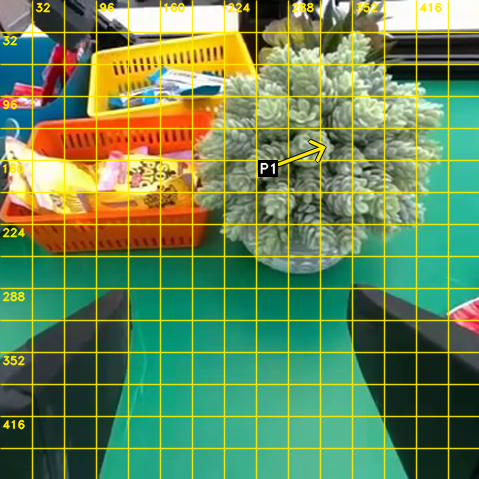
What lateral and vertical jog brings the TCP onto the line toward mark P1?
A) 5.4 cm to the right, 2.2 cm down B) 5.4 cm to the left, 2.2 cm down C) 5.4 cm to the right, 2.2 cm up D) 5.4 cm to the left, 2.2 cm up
C)
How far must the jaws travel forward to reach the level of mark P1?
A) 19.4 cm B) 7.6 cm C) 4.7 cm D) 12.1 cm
D)
